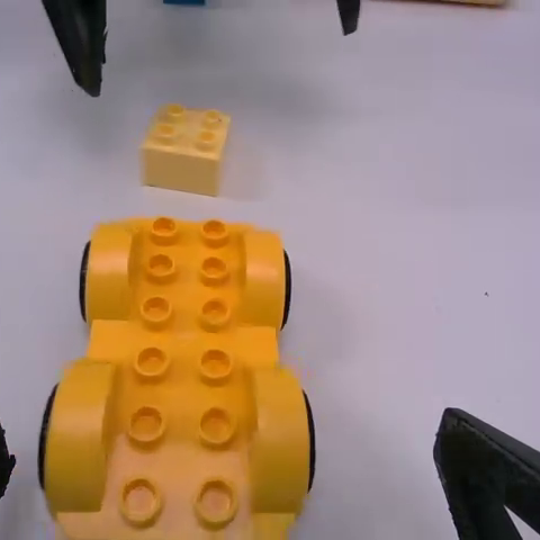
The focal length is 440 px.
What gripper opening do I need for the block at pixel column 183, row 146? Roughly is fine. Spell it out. Three centimetres
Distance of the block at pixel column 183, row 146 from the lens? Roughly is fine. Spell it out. Eighteen centimetres
